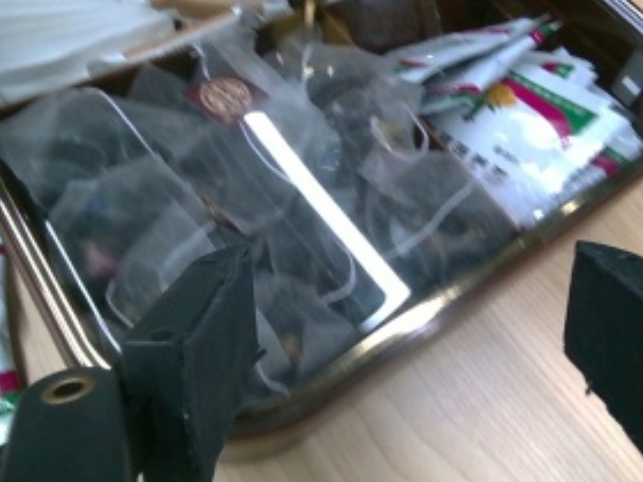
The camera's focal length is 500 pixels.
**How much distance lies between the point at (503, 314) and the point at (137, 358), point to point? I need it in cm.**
Approx. 16.8 centimetres.

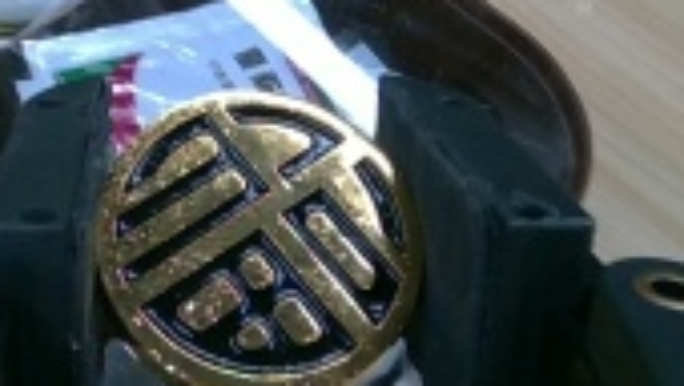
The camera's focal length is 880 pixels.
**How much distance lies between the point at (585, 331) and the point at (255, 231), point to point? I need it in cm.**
Approx. 3.2 centimetres.

